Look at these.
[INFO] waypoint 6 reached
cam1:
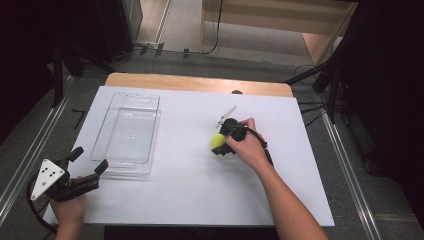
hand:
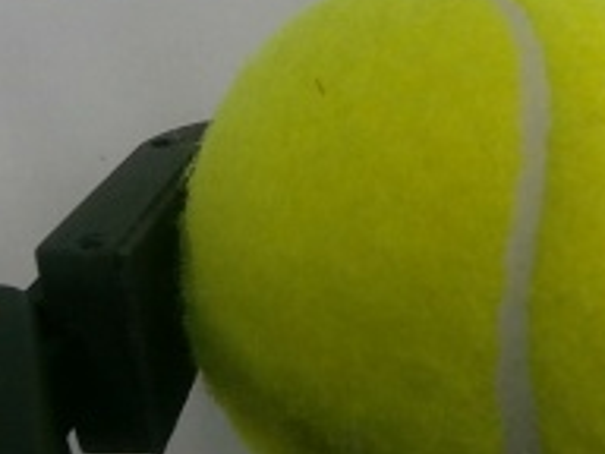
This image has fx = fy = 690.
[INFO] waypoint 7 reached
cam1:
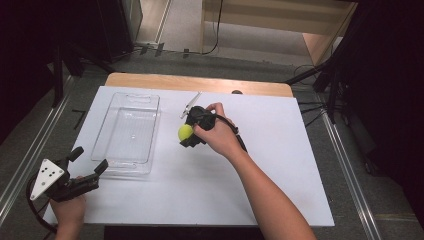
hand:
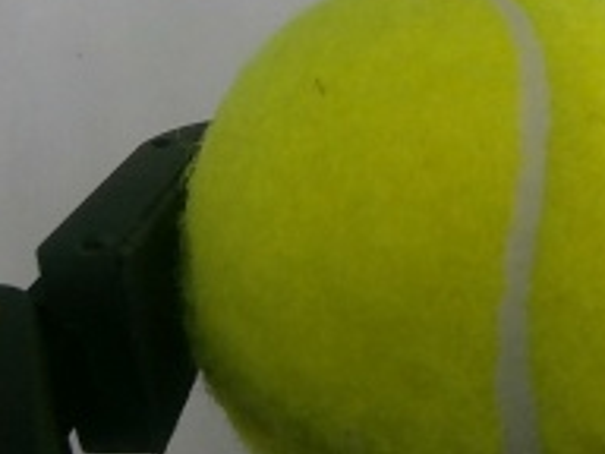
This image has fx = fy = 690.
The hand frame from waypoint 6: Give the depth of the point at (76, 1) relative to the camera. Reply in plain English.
13 cm from the camera.
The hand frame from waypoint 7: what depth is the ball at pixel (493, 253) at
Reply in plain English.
Estimated at 6 cm.
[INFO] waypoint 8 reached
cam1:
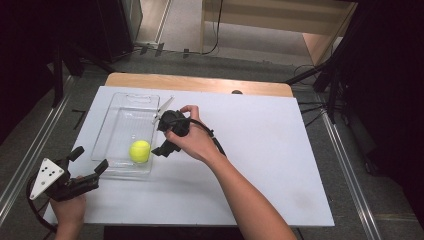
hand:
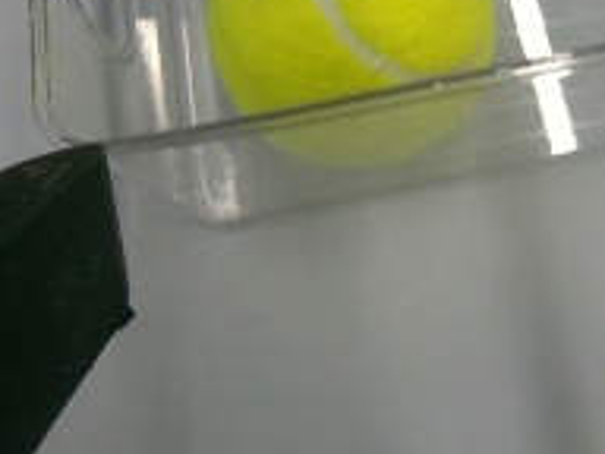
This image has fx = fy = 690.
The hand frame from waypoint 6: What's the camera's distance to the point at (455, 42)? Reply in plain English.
Roughly 6 cm.
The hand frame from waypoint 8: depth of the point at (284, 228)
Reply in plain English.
That's 20 cm.
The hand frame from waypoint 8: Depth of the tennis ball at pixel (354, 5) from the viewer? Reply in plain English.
Somewhere near 13 cm.
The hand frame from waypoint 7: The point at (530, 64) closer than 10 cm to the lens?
yes
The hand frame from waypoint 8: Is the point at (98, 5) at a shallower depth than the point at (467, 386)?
no
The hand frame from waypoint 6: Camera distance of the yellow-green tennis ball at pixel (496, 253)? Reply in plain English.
I'd estimate 6 cm.
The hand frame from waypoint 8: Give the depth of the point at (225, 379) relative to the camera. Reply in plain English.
Its depth is about 19 cm.
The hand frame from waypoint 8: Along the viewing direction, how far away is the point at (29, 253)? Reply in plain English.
It's roughly 7 cm from the lens.
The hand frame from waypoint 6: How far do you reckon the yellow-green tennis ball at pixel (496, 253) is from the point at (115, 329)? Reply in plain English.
About 4 cm.
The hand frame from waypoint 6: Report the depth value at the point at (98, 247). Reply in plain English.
Maybe 8 cm.
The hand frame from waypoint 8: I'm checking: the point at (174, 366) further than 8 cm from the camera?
yes
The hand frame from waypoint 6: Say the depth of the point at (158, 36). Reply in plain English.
Roughly 13 cm.
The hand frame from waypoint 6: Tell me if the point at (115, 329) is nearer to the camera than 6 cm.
no
